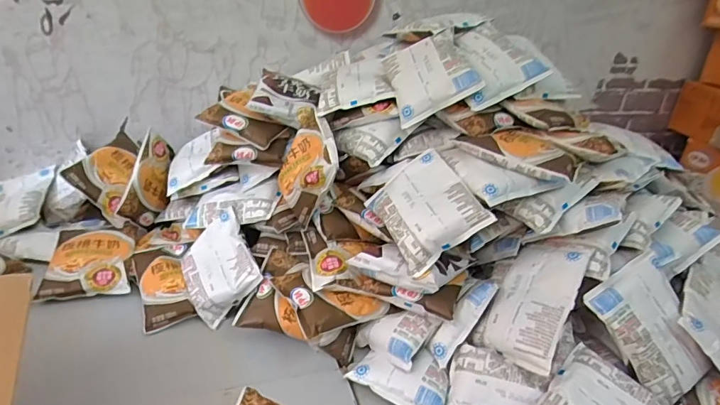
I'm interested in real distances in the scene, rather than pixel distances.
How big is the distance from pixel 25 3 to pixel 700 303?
84.9cm

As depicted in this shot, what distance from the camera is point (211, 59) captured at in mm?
687

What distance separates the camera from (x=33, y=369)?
0.433m

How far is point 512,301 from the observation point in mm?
451

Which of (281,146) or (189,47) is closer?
(281,146)

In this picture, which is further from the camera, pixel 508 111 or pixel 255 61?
pixel 255 61

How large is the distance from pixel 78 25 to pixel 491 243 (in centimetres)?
60.2

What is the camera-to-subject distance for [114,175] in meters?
0.622

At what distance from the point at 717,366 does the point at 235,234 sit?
0.500m

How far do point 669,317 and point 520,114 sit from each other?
0.243 meters

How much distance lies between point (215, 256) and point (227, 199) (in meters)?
0.079

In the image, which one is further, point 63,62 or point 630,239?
point 63,62

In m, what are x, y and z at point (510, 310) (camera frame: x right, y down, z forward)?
(0.145, 0.104, 0.446)

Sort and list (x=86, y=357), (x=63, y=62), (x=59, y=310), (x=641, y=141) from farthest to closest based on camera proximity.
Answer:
(x=63, y=62)
(x=641, y=141)
(x=59, y=310)
(x=86, y=357)

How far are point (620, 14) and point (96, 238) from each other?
956 millimetres

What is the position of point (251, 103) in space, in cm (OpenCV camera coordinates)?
(-13.1, -12.0, 56.2)

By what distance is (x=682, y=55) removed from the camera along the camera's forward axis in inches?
37.42

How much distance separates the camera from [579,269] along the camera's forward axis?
1.436 feet

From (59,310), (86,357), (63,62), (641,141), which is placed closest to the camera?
(86,357)

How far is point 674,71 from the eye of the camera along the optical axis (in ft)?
3.174

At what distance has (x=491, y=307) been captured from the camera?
0.456 meters

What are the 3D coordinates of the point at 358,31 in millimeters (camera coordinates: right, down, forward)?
(-3, -273, 740)

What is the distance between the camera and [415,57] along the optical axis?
21.38 inches
